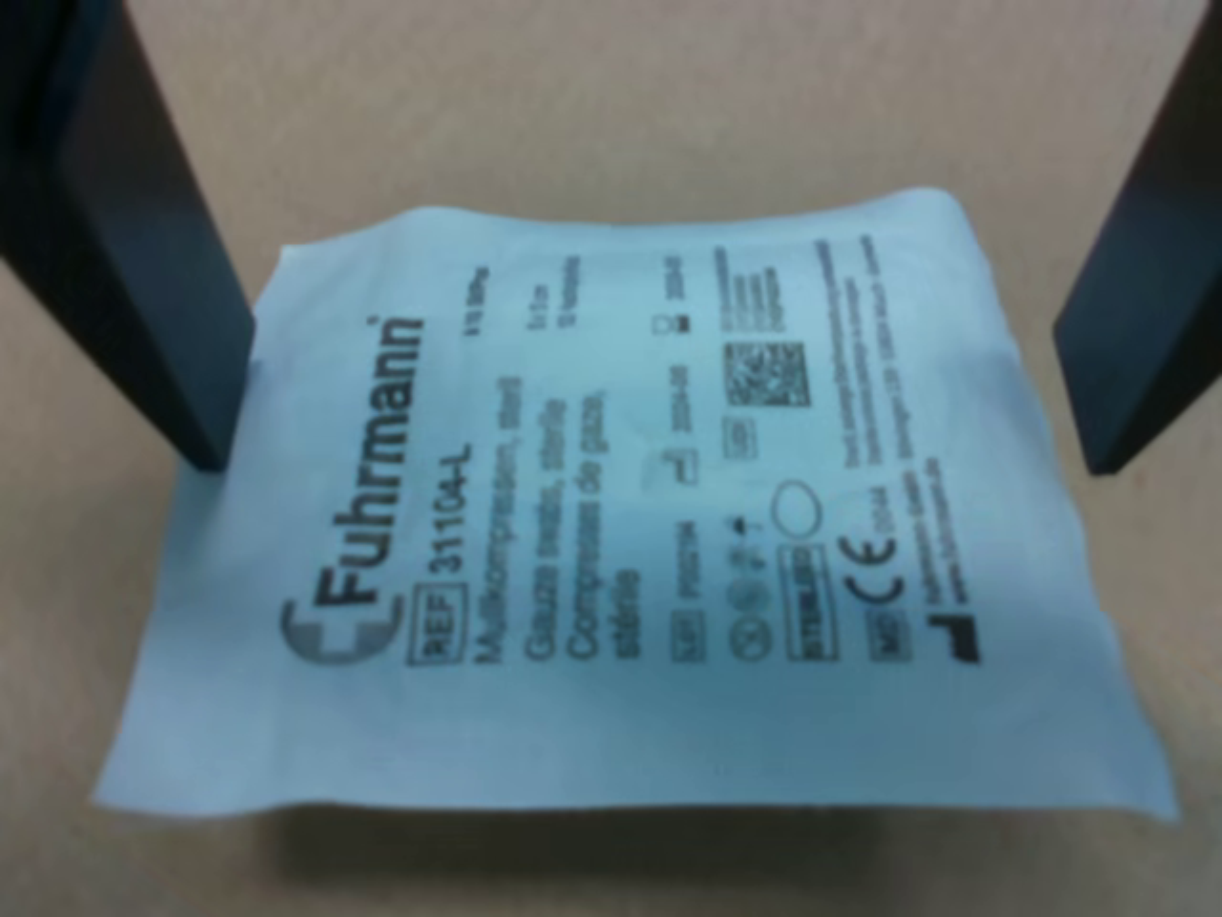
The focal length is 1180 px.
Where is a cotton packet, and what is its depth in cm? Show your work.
Position in the image: (631, 554)
Edges: (177, 501), (1071, 505)
Size in the image = √((1071 - 177)² + (505 - 501)²) = 894 px
True size ≈ 8.3 cm
Distance = focal length × true size / size in the image = 1180 × 8.3 / 894 = 11.0 cm
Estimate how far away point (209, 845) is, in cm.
11.6
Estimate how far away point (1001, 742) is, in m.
0.095
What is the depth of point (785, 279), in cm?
12.3
